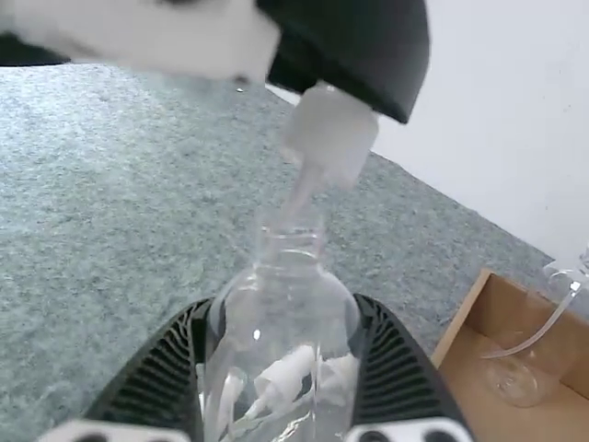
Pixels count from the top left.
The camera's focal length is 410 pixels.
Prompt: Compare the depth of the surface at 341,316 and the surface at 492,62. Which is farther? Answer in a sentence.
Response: It would be the surface at 492,62.

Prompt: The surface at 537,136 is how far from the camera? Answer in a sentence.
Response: Its depth is about 39.7 centimetres.

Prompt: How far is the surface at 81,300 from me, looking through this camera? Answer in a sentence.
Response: It's about 25.0 centimetres away.

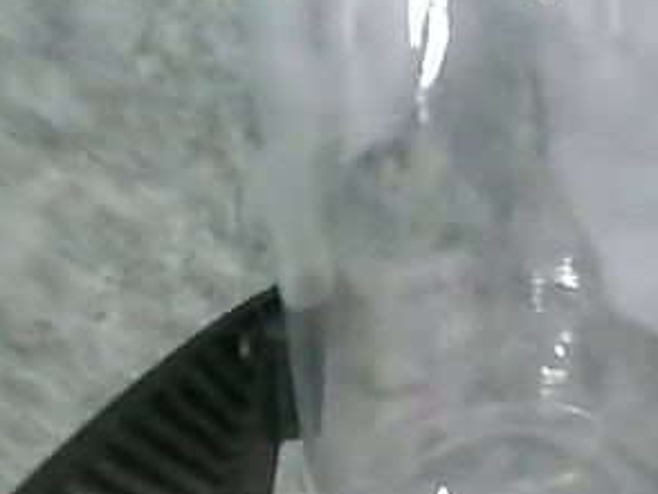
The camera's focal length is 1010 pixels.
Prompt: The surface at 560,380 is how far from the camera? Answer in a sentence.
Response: Its depth is about 12.2 centimetres.

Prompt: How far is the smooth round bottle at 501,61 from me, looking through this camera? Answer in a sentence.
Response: It's about 10.2 centimetres away.

